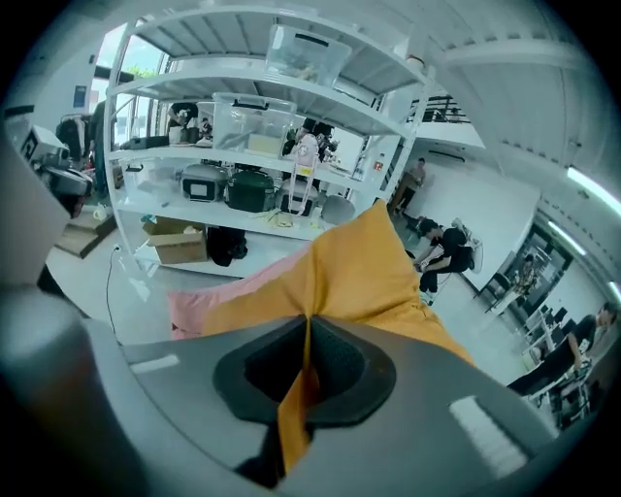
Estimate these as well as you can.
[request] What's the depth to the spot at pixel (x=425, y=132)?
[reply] around 2.61 m
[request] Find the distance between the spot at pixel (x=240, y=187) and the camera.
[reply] around 0.88 m
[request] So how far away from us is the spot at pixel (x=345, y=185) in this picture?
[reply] around 0.84 m
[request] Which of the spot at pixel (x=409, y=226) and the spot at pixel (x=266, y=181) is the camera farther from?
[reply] the spot at pixel (x=409, y=226)
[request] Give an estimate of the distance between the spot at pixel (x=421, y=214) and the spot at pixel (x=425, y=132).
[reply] around 2.19 m
